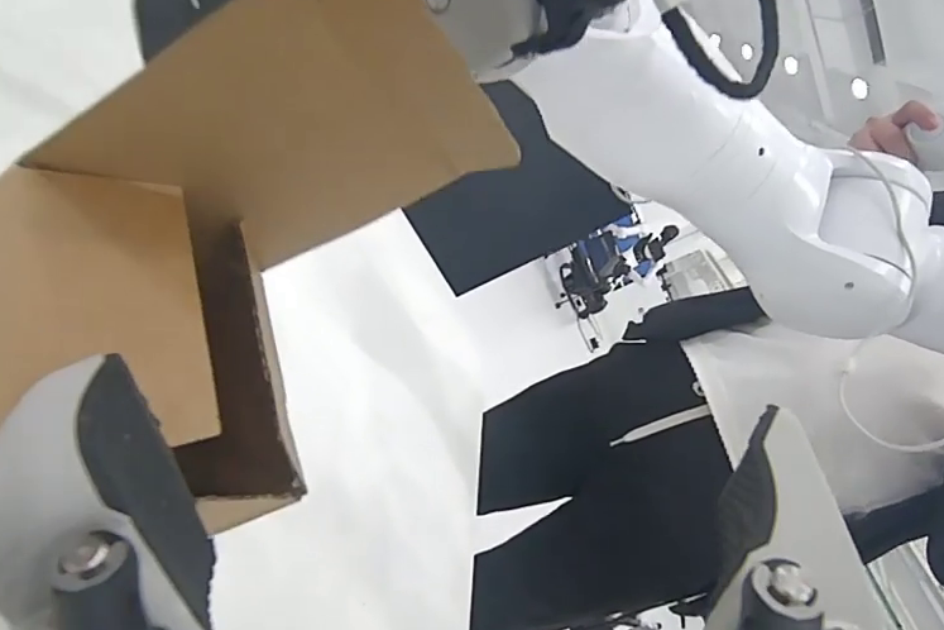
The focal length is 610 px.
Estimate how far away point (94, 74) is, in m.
0.291
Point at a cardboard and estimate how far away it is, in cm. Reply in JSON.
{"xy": [319, 106], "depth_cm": 13.6}
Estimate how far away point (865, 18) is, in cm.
512.9
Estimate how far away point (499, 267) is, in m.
1.244
